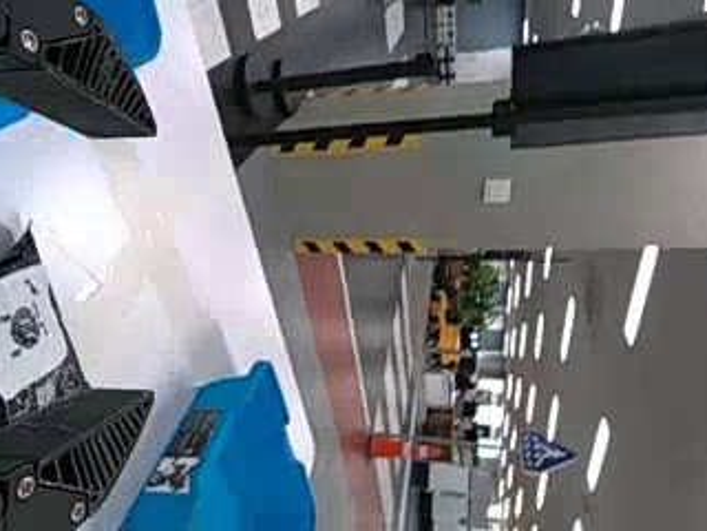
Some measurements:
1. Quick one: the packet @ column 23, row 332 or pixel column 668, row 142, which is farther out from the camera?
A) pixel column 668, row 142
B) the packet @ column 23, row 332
A
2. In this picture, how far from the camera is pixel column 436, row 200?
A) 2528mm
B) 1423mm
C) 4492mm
A
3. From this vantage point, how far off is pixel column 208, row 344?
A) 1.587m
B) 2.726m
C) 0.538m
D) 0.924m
C
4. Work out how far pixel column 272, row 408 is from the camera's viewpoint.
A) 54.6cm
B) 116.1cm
A
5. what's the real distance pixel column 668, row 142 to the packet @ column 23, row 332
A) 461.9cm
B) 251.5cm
B
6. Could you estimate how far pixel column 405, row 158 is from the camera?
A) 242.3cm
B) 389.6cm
A
